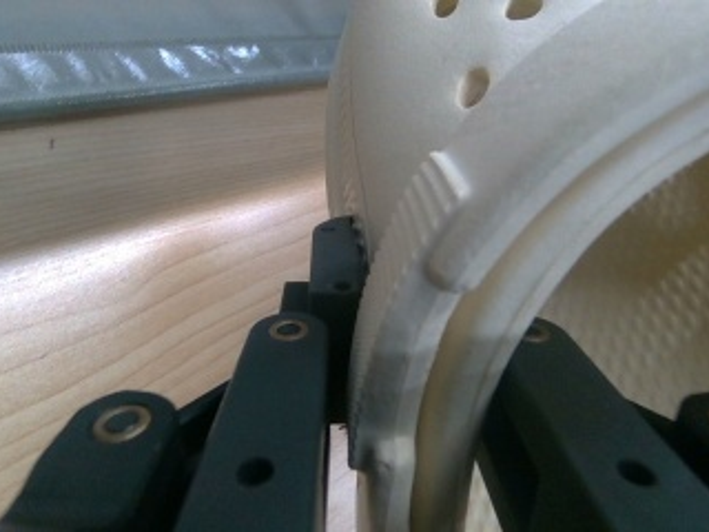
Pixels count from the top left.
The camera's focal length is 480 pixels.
> Determine the distance from the point at (116, 404) to the point at (129, 63). I need it in cm. Number only.
20.1
> Could you estimate how far the point at (142, 200) is from the camera? I need it in cm. Number only.
20.6
> What is the depth value of the point at (526, 289)? I need it in cm. Number only.
6.4
> Estimate the distance between the camera and the point at (526, 76). I need it in cm. Number only.
6.2
> More than 9 cm between the camera and the point at (129, 63)? Reply YES or NO.
YES
